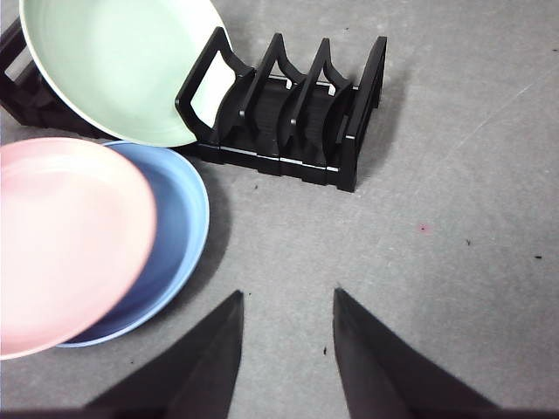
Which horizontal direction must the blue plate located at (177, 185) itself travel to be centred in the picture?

right

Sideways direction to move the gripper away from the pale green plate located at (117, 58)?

right

